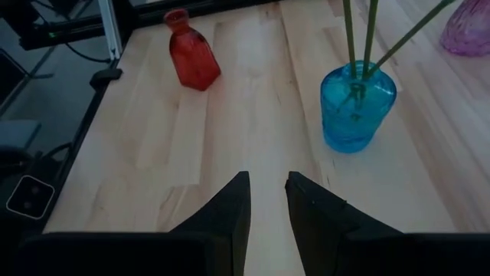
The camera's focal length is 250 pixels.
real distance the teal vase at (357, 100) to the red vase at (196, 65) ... 237 millimetres
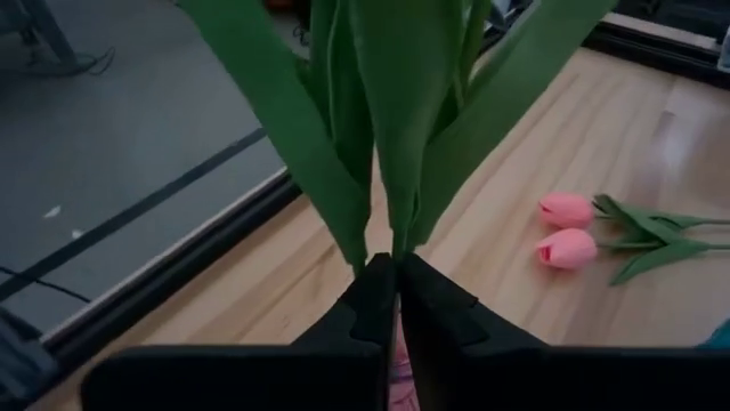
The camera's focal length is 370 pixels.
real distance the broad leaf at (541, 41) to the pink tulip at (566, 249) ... 256 millimetres
